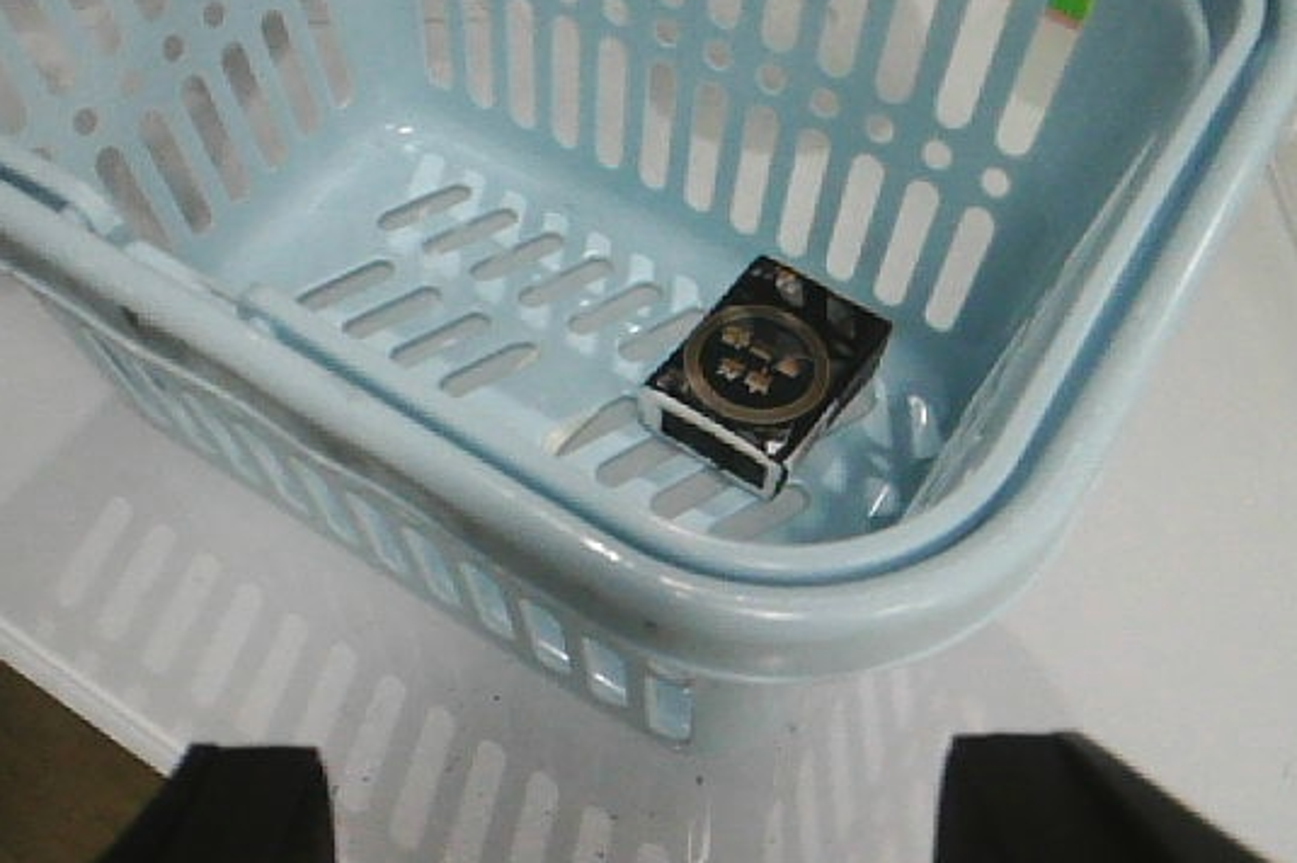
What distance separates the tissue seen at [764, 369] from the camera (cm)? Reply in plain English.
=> From where the picture was taken, the tissue seen at [764, 369] is about 39.2 cm away.
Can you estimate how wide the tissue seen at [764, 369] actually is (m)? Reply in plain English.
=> A grasp on the tissue seen at [764, 369] requires a jaw opening of about 0.074 m.
